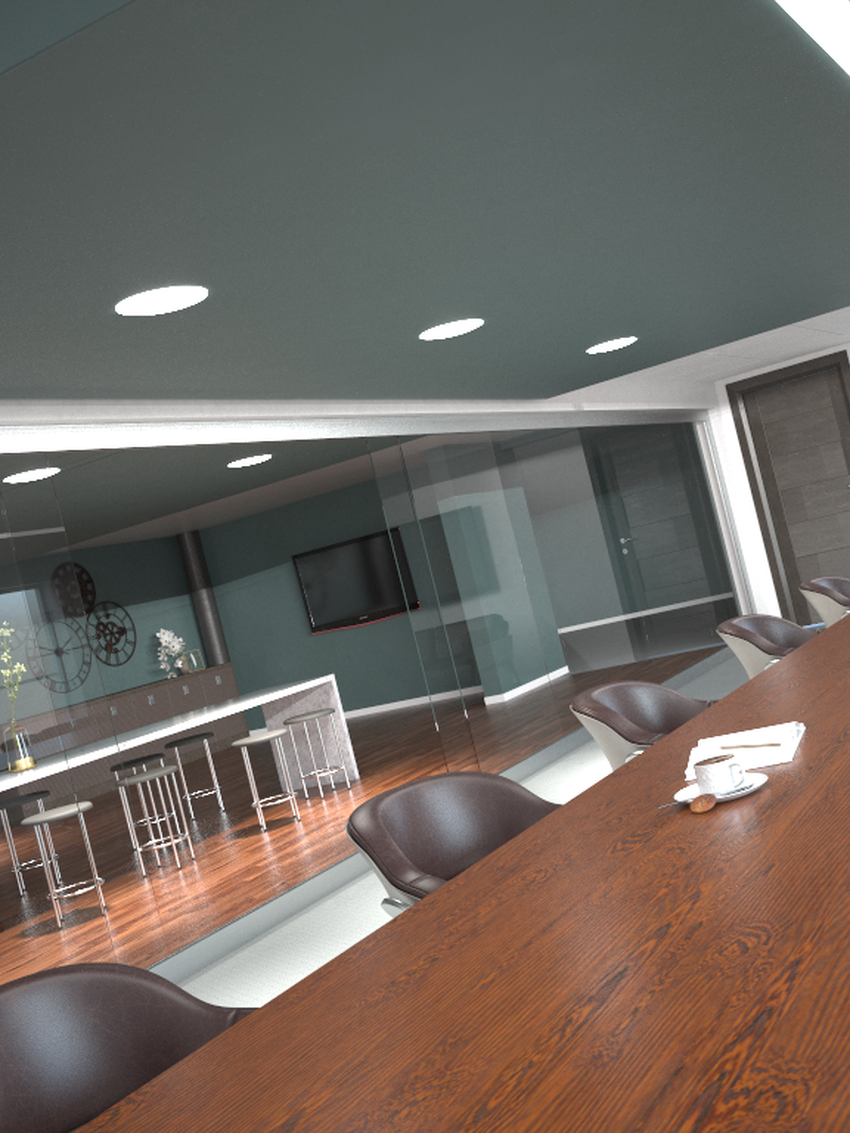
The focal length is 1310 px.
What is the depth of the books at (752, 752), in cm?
228.9
